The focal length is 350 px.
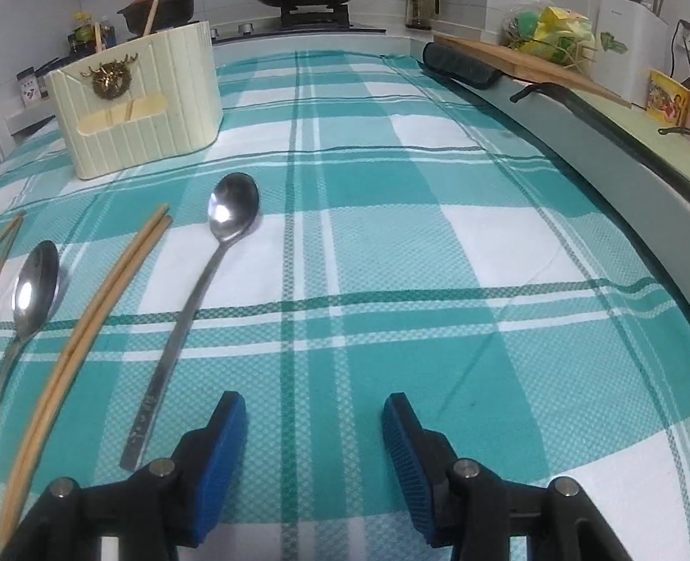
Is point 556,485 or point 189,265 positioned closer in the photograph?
point 556,485

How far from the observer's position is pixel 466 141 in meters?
0.310

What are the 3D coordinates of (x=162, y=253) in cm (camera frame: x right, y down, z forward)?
(-10.8, -1.8, 19.0)

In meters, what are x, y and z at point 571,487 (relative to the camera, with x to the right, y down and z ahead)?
(0.058, 0.049, 0.063)

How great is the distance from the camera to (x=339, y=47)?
0.625 metres

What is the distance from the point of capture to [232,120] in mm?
355

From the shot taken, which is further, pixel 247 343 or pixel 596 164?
pixel 596 164

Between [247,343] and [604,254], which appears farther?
[604,254]

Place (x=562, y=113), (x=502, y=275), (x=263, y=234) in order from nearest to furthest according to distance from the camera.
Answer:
(x=502, y=275) < (x=263, y=234) < (x=562, y=113)

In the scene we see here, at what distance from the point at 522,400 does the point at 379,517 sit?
7.4cm

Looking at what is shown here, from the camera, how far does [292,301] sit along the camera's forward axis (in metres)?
0.164

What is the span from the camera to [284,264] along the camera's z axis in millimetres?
182

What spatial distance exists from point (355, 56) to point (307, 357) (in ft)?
2.288

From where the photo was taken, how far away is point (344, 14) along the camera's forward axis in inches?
29.34

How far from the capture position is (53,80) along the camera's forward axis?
7.72 inches

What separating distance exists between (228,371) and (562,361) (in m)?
0.148

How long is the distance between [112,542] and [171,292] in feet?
0.409

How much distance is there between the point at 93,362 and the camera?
133 mm

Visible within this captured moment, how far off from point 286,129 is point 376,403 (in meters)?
0.284

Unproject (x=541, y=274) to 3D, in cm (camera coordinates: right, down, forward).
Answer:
(11.2, -0.5, 17.9)

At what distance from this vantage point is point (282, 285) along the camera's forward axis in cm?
17.1

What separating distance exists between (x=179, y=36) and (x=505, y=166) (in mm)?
297

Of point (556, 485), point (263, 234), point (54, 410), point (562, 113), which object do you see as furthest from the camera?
point (562, 113)
